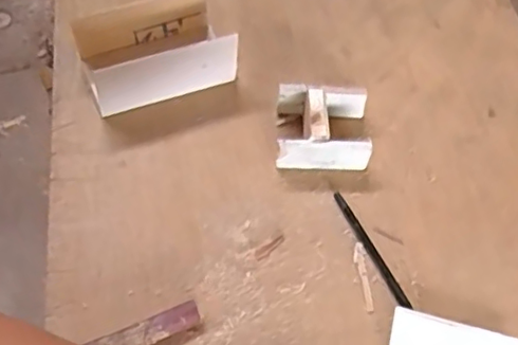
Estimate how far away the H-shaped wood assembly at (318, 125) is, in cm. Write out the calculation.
Endpoints: (277, 142), (372, 142)
Real size ≈ 9.2 cm
Size in pixels = 372 - 277 = 95 px
Focal length ≈ 630 px
Depth = focal length × real size / size in pixels = 630 × 9.2 / 95 = 61.0 cm
